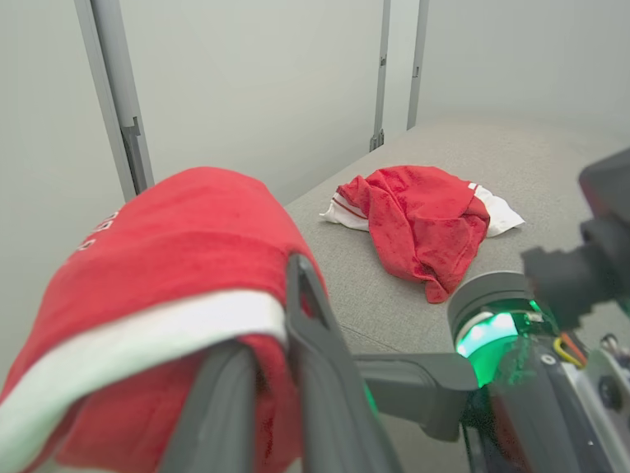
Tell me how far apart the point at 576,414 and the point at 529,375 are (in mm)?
14

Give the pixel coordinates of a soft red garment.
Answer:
[170, 253]

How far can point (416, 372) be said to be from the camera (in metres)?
0.129

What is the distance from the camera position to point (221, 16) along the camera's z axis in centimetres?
79.8

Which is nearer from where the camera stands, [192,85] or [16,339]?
[16,339]

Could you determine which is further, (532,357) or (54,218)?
(54,218)

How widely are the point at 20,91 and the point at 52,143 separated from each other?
0.085 metres

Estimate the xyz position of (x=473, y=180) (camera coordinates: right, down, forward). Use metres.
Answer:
(0.284, -0.100, 0.743)

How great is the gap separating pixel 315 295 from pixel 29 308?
0.705 metres

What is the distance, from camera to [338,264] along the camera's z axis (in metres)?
0.528

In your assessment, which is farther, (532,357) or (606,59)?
(606,59)

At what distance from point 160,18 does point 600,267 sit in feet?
2.609

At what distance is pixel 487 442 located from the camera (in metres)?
0.114

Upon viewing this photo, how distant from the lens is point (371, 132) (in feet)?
5.220

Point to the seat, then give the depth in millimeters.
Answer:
(525,154), 882 millimeters

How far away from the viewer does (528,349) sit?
0.125 metres

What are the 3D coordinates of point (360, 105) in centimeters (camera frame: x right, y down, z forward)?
(15.9, -46.3, 143.8)

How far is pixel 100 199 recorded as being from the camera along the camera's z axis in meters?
0.677

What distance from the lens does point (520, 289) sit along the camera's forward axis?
0.154 meters
